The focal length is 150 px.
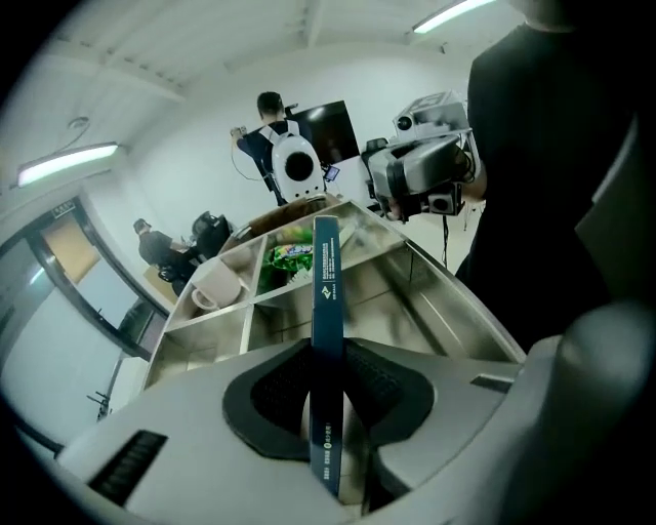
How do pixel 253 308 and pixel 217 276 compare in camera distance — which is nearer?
pixel 253 308

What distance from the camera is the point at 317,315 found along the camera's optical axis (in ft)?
0.329

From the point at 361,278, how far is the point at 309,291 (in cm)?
7.1

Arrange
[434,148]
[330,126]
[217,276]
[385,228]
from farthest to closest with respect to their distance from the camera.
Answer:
[330,126] > [217,276] > [385,228] > [434,148]

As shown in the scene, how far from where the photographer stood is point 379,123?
191.0 centimetres

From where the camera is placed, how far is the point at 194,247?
1.796m

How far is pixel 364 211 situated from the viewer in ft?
0.935

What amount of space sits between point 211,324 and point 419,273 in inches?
12.37

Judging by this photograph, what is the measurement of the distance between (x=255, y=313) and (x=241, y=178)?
2611 millimetres

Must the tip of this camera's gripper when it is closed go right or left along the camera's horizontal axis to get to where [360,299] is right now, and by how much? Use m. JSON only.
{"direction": "right", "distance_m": 0.044}

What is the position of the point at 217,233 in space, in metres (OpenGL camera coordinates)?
(-1.034, 0.262, -1.291)

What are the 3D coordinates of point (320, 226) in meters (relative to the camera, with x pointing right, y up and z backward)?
(-0.004, 0.027, -0.116)

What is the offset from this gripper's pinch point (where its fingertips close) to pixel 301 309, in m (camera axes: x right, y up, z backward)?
(-0.042, -0.016, -0.102)

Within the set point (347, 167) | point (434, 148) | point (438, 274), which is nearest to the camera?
point (434, 148)

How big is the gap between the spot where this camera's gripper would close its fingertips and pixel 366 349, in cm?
3.2

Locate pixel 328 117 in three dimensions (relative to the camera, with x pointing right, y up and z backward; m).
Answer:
(0.034, 1.961, -1.661)

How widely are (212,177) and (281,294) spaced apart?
276.3 cm

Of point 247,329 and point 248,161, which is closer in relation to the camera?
point 247,329

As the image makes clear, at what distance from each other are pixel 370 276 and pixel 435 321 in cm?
10.6

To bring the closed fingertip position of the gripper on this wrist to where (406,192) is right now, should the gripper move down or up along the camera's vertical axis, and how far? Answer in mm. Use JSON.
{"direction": "up", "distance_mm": 100}

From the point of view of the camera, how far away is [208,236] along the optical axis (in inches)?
46.08

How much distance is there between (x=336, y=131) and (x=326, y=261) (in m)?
2.477

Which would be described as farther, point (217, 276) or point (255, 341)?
point (217, 276)

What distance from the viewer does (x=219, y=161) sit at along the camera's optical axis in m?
1.825

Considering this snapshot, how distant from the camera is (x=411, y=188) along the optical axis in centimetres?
8.9

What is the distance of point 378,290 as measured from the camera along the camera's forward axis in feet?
0.735

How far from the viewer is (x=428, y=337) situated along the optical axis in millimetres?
159
